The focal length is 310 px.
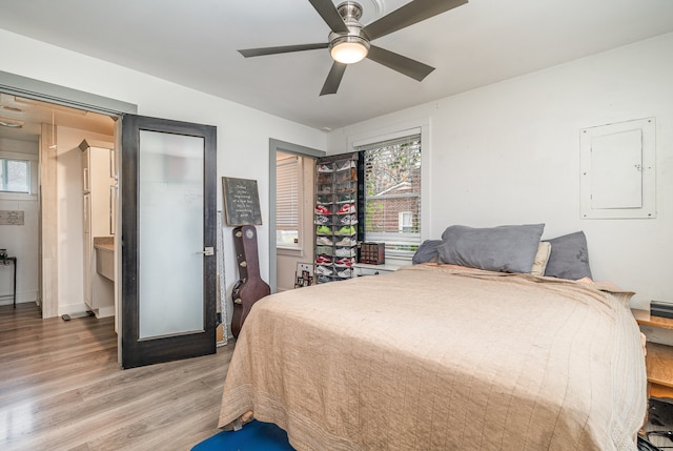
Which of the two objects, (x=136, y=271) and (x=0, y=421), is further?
(x=136, y=271)

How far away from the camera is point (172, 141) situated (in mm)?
2969

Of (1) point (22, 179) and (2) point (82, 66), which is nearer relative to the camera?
(2) point (82, 66)

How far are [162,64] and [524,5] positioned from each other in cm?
283

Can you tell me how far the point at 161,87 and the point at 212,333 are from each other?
96.2 inches

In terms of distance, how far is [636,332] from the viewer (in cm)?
165

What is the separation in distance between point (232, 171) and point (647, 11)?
12.0 feet

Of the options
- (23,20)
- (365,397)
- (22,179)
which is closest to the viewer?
(365,397)

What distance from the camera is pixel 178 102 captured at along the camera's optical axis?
10.5 ft

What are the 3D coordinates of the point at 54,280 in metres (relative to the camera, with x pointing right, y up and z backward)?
(-3.78, -0.73, -4.20)

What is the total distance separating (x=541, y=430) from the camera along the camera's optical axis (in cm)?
79

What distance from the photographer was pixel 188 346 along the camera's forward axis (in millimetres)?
2926

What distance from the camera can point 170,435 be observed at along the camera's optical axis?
180cm

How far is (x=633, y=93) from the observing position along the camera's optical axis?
2410 millimetres

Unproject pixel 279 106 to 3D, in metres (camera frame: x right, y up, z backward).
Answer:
(-0.68, 1.42, -3.75)

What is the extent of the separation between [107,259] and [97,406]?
7.62 ft

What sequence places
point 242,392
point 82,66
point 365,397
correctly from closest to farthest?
point 365,397
point 242,392
point 82,66

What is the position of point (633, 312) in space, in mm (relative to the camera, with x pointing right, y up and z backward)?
(2076, -610, -2195)

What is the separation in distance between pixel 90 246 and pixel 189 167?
7.62ft

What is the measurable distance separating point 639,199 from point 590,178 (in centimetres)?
35

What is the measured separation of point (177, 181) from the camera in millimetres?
2990

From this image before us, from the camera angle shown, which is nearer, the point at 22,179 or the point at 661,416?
the point at 661,416

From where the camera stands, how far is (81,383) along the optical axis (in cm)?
239
